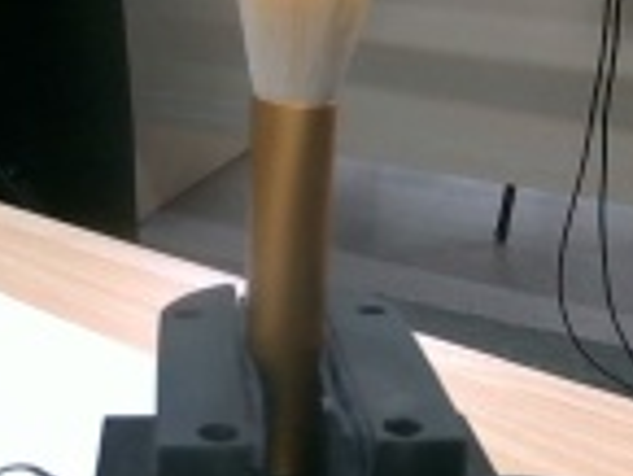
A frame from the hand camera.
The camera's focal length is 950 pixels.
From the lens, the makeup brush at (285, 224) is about 3.5 in away.
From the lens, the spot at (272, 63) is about 3.3 in away.
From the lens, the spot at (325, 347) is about 3.7 in away.
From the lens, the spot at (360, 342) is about 3.7 in away.
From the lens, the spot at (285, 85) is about 3.3 in away.
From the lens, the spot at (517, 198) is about 78.6 in away.
